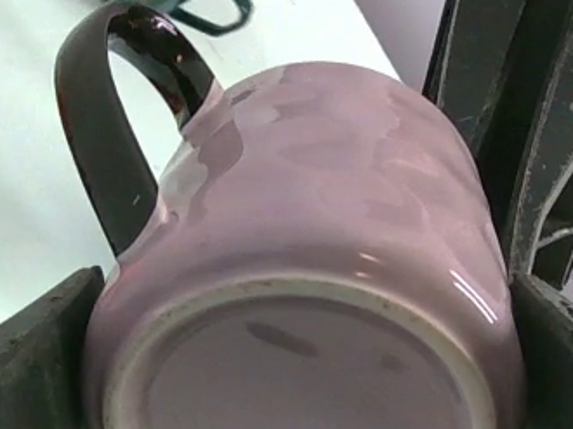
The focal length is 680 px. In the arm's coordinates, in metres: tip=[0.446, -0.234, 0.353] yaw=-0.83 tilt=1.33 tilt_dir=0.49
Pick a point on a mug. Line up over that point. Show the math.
Mug: pixel (316, 184)
Where the gripper would land: (308, 280)
Offset right in the image ≈ -0.028 m
Offset up in the image ≈ 0.007 m
Image right, in the arm's axes = (cos(yaw), sin(yaw)) = (cos(-0.83), sin(-0.83)) = (0.675, -0.738)
Image up, in the arm's axes = (-sin(yaw), cos(yaw)) = (0.738, 0.675)
Move = offset right · image right + offset up · image up = -0.028 · (0.675, -0.738) + 0.007 · (0.738, 0.675) = (-0.014, 0.025) m
New position = tip + move = (0.446, -0.234) + (-0.014, 0.025) = (0.432, -0.209) m
Length of the move = √((-0.014)² + 0.025²) = 0.029 m
Lined up before moving (within 0.02 m)? 0.029 ≥ 0.02, so no
